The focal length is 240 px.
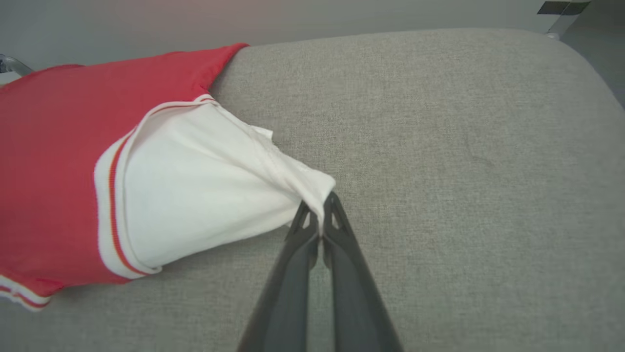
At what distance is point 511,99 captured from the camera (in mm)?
199

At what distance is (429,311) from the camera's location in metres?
0.138

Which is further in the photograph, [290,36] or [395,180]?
[290,36]

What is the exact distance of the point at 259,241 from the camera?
6.29 inches

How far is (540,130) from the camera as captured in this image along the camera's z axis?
0.609 ft

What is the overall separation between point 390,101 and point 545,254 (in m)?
0.151

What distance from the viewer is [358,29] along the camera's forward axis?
0.403 meters

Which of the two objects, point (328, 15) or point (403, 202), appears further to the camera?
point (328, 15)

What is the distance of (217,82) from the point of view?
0.230 m

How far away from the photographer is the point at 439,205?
163 mm

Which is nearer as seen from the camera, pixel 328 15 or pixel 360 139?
pixel 360 139

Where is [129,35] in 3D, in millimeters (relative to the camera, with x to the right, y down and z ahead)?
(-352, -270, 442)

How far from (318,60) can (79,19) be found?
0.508 m

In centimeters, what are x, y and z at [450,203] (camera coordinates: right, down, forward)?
(9.5, 1.9, 16.4)

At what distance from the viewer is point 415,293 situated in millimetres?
142

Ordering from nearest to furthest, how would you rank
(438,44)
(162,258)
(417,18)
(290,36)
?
(162,258) → (438,44) → (417,18) → (290,36)

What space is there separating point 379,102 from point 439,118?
0.162ft

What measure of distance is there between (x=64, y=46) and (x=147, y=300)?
24.90 inches

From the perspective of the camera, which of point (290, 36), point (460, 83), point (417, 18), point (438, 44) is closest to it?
point (460, 83)

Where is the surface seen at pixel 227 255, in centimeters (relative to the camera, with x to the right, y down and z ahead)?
(-5.6, 5.3, 15.7)

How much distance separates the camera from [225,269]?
0.505 feet

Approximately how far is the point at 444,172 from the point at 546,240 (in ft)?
0.251
